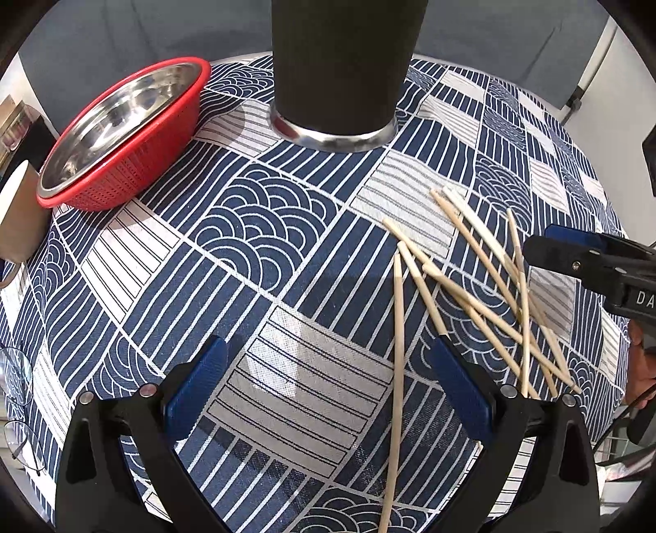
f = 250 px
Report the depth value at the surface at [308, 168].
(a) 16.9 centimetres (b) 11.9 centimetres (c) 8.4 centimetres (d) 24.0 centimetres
(a) 16.9 centimetres
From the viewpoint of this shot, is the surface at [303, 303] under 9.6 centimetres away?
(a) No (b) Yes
(a) No
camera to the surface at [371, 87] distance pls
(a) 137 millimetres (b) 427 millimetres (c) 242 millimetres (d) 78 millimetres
(a) 137 millimetres
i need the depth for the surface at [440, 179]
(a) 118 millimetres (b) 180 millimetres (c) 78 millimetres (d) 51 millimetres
(b) 180 millimetres
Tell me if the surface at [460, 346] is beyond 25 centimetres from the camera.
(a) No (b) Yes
(a) No
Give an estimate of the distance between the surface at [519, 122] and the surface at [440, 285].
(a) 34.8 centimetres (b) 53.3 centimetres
(a) 34.8 centimetres
